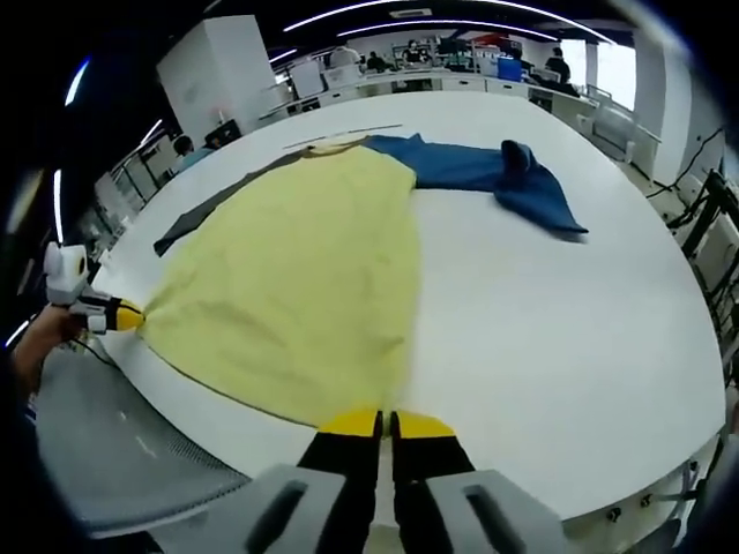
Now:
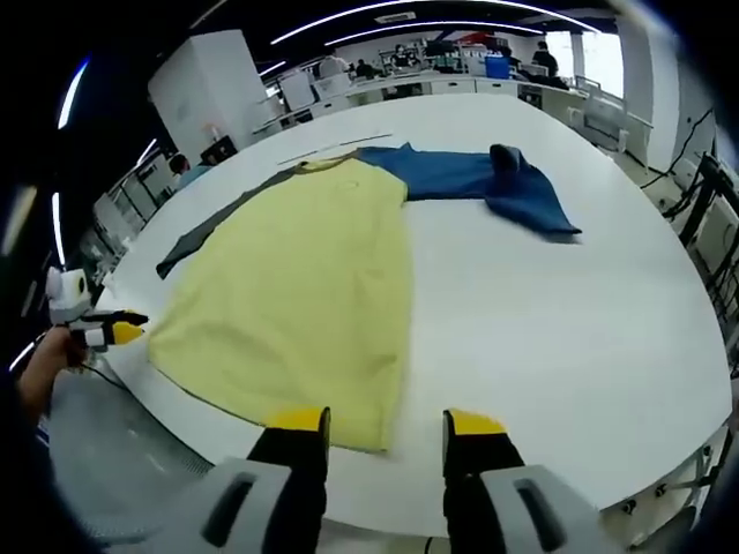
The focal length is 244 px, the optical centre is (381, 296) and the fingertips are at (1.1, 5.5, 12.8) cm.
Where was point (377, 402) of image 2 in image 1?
[379, 390]
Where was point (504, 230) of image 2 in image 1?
[511, 224]
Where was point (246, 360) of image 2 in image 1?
[243, 340]
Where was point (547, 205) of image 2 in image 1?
[554, 203]
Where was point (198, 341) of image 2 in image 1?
[193, 320]
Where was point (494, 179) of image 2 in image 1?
[504, 174]
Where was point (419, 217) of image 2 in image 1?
[428, 206]
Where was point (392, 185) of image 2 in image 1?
[400, 173]
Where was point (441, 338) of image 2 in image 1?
[447, 327]
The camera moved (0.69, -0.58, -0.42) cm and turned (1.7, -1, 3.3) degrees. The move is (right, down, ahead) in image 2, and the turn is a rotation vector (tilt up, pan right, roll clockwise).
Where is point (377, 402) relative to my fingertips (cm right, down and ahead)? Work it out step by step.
Match in image 1: (379, 390)
Lens distortion: small
With the camera's turn undone = (379, 390) rotated by (-1.7, 1, -3.3) degrees = (389, 398)
Parallax in x = 389 − 377 = 12 px
Pixels from centre = 389 − 381 = 8 px
Depth = (focal length × move right − pixels from centre × move ahead) ÷ parallax = (244 × 0.69 − 8 × (-0.42)) ÷ 12 = (168.36 − (-3.36)) ÷ 12 = 171.72 ÷ 12 = 14.3 cm
Right of the camera ≈ -0.3 cm
Down from the camera ≈ 6.6 cm
Offset = (right, down, depth) − fingertips = (-0.3, 6.6, 14.3) − (1.1, 5.5, 12.8) = (-1.4, 1.1, 1.5) cm
Between the fingers? maybe
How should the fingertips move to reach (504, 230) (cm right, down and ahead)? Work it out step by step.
Match in image 1: (511, 224)
Lens distortion: too large to triangulate
Depth ≈ 19.5 cm
Right of the camera ≈ 11.1 cm
Down from the camera ≈ -6.0 cm
Offset = (right, down, depth) − fingertips = (11.1, -6.0, 19.5) − (1.1, 5.5, 12.8) = (10.0, -11.5, 6.7) cm
Between the fingers? no
